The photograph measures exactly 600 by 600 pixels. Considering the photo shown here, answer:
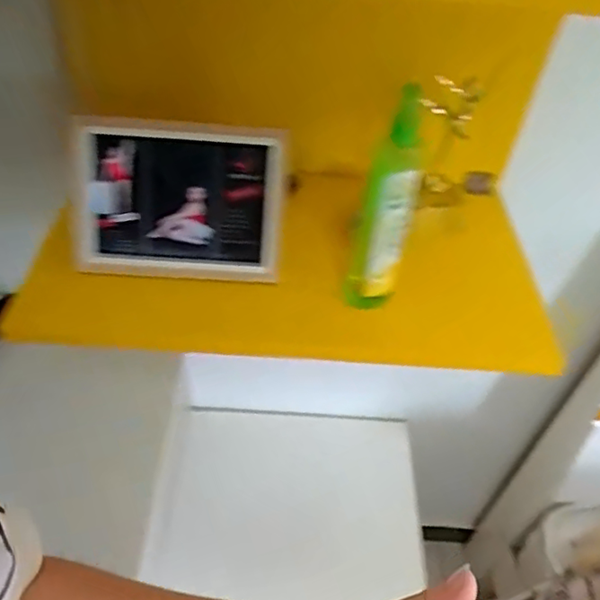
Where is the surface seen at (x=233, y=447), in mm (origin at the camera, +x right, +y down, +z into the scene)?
(-120, 268, 1071)

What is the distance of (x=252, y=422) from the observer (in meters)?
1.064

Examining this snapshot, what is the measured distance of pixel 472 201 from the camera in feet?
2.183

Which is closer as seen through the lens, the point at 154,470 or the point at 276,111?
the point at 276,111

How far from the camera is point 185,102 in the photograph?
0.576m

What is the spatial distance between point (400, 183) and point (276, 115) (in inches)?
9.60

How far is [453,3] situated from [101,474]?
2.227 ft

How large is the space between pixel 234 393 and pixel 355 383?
20.5cm

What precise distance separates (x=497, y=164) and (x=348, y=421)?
1.860 feet

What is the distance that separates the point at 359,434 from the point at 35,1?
2.842 feet

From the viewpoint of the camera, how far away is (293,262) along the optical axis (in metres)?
0.578

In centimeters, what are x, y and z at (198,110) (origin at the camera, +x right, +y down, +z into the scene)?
(-10.4, -19.3, 59.9)

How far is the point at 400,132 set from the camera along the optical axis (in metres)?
0.455

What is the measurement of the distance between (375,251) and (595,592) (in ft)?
2.444

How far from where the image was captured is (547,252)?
0.803 meters

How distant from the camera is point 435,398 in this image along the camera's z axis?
1.041 metres

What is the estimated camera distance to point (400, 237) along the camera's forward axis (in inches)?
20.08

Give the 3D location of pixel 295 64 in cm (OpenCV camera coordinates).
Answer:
(-0.4, -21.5, 53.9)

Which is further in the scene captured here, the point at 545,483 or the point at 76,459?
the point at 545,483

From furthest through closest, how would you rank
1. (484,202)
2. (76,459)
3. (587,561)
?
(587,561), (76,459), (484,202)

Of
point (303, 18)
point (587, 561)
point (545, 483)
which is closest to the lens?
point (303, 18)

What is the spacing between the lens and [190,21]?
38.5cm

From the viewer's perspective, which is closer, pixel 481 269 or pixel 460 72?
pixel 460 72
